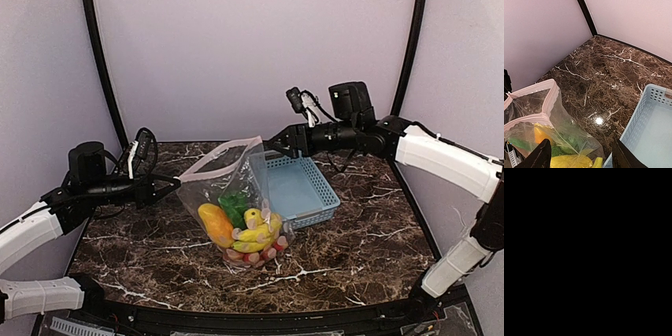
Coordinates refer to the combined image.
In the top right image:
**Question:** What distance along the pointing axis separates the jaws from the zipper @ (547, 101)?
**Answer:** That'd be 0.049 m.

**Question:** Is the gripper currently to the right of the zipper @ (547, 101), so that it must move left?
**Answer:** Yes.

